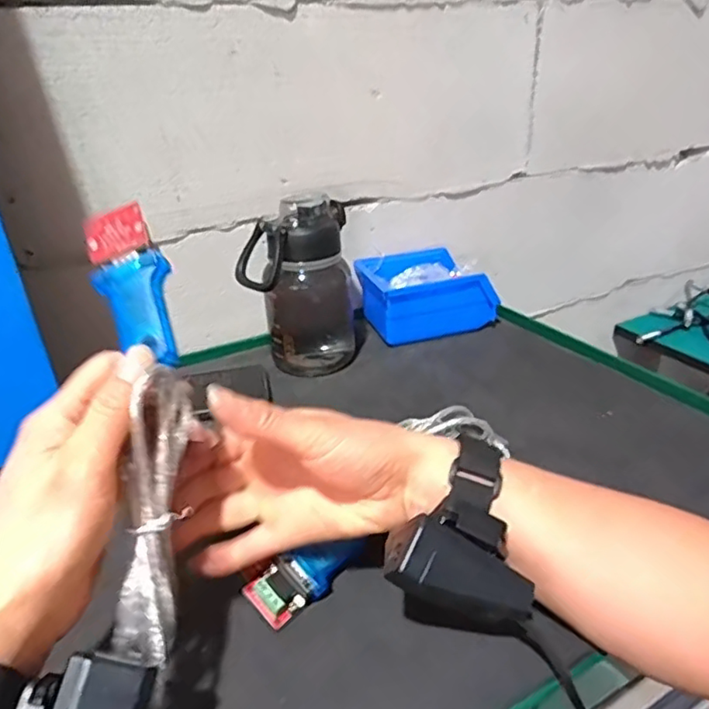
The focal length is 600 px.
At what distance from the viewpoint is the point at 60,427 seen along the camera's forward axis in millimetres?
263

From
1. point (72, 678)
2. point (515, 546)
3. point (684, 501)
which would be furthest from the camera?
point (684, 501)

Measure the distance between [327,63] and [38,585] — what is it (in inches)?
22.00

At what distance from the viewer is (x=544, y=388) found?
0.544 meters

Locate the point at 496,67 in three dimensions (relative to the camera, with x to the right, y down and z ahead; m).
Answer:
(0.171, -0.344, 0.723)

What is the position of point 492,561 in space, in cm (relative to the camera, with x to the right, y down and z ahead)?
(6.7, 10.0, 29.2)

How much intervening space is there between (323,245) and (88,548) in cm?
38.2

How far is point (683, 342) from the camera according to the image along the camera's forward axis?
915mm

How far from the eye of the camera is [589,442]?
499mm

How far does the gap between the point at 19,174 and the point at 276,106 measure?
0.247 m

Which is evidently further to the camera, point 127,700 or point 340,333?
point 340,333

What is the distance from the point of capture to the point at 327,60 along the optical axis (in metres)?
0.620

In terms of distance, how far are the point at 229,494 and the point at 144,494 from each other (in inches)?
3.35

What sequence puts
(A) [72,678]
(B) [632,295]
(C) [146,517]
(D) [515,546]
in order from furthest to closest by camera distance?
(B) [632,295] → (D) [515,546] → (C) [146,517] → (A) [72,678]

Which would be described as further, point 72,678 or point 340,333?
point 340,333

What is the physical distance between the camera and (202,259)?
0.634 m

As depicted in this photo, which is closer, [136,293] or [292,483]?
[136,293]

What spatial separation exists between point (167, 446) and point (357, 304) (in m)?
0.469

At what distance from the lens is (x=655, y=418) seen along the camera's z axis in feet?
1.720

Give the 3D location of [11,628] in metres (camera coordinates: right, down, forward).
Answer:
(-0.128, 0.102, 0.225)

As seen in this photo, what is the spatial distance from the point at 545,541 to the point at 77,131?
0.503 metres

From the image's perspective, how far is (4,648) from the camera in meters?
0.224

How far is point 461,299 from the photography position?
0.664 metres
